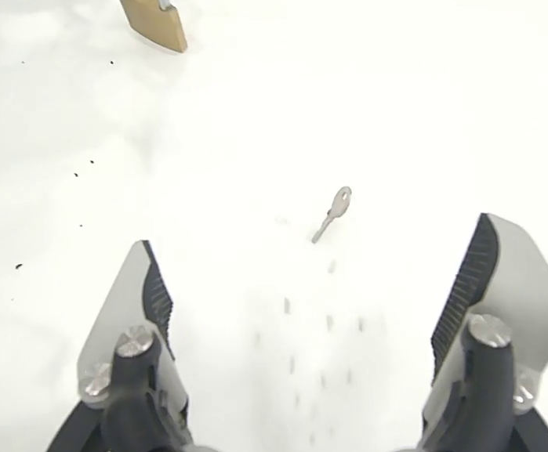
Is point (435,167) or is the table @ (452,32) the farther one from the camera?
the table @ (452,32)

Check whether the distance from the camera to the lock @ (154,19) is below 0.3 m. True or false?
true

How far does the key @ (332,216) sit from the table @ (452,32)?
0.183 m

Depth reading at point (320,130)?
0.243 m

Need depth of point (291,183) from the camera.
0.230 m

